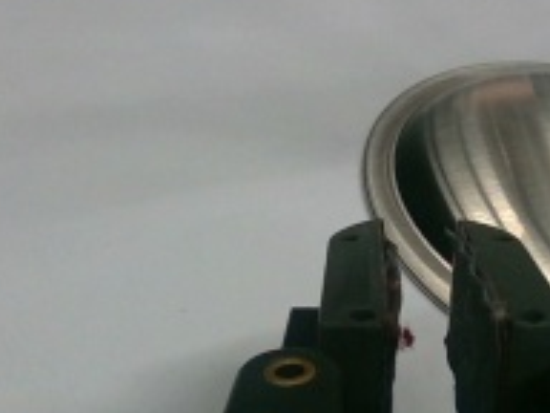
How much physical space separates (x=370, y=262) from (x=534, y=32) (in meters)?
0.209

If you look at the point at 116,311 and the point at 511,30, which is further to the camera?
the point at 511,30

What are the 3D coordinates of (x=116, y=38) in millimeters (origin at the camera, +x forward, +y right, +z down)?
(239, -56, -60)

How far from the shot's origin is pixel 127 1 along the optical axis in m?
0.260

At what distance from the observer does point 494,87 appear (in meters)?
0.214

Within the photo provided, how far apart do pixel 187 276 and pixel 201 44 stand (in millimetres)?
112

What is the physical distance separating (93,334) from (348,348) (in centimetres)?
8.5

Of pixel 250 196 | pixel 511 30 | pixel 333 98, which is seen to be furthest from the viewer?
pixel 511 30

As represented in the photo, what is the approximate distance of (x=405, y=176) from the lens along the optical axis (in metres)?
0.180

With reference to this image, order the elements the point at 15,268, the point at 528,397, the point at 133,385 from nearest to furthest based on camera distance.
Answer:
the point at 528,397 → the point at 133,385 → the point at 15,268

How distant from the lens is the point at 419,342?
0.459 feet

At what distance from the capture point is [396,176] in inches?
7.08

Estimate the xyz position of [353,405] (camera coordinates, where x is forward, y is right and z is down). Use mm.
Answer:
(76, 10, 25)

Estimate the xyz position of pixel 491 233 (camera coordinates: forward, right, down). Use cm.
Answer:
(9.9, 3.6, 0.4)

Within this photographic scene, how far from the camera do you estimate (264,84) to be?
0.220 m

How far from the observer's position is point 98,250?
0.533 ft

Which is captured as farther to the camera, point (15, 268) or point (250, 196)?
point (250, 196)

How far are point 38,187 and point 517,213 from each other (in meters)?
0.133

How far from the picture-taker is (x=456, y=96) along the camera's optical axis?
0.210 metres

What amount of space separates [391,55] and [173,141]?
9.4 centimetres

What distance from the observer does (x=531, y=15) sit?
0.885ft

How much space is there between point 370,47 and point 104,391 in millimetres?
165
